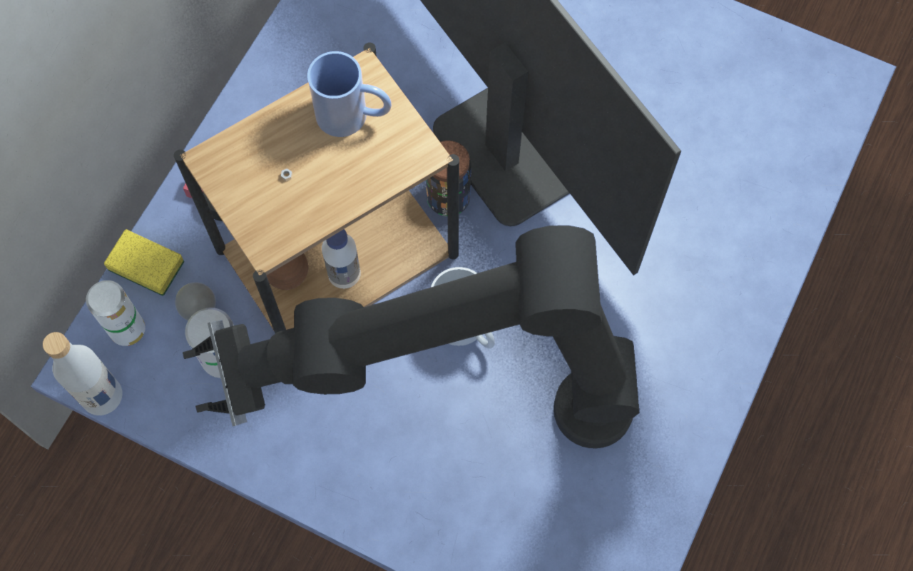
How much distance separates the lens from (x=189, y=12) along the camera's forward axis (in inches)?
90.38

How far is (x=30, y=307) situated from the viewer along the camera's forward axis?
221.8 centimetres

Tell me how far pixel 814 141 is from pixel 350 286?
2.483 ft

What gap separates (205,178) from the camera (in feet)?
5.30

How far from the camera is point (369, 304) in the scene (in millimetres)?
1879

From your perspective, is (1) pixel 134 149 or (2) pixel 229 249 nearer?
(2) pixel 229 249

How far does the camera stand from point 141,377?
1845 mm

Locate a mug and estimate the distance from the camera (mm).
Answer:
(339, 81), 1632 mm

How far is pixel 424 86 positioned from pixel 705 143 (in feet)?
1.48

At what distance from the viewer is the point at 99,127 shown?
2.17m

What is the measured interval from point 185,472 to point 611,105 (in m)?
1.37

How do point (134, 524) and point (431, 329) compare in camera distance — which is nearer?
point (431, 329)

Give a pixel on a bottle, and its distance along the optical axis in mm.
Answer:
(83, 375), 1686 mm

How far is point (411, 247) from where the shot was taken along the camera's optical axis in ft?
6.26

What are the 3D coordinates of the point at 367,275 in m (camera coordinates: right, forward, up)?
(-0.132, 1.892, 0.015)

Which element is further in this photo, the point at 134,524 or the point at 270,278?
the point at 134,524

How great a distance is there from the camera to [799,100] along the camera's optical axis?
2014 mm

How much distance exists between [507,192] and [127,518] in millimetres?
1089

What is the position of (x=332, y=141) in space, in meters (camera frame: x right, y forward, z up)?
(-0.159, 1.636, 0.184)
